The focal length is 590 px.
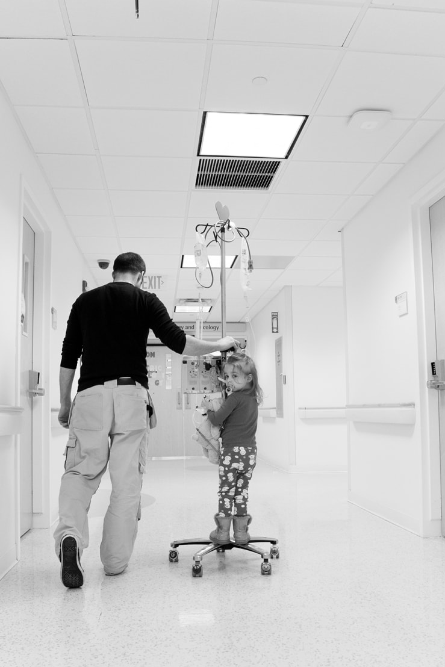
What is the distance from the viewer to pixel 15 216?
3.31m

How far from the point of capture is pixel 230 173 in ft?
14.3

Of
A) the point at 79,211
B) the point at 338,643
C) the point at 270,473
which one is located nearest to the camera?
the point at 338,643

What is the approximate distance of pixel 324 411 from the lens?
797 centimetres

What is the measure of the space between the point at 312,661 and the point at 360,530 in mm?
2238

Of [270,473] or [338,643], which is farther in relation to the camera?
[270,473]

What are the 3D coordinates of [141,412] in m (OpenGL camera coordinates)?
(-0.39, -0.38, -2.83)

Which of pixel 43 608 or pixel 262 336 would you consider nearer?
pixel 43 608

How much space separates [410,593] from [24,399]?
102 inches

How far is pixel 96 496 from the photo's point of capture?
19.0ft

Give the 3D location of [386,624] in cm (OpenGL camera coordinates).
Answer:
(60, -106, -215)

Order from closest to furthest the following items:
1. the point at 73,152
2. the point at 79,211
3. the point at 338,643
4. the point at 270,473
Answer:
the point at 338,643
the point at 73,152
the point at 79,211
the point at 270,473

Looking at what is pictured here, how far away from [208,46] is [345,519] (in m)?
3.33

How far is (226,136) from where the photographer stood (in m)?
3.75

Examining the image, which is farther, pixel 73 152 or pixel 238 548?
pixel 73 152

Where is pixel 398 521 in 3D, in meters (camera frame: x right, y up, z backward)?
(1.24, -1.32, -4.16)

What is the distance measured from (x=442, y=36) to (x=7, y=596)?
3179mm

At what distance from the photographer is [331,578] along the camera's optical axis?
2.77 m

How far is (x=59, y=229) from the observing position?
16.4 feet

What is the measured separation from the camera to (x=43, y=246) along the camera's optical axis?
442 cm

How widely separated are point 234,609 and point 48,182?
335 centimetres

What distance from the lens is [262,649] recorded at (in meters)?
1.92

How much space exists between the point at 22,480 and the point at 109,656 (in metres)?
2.21
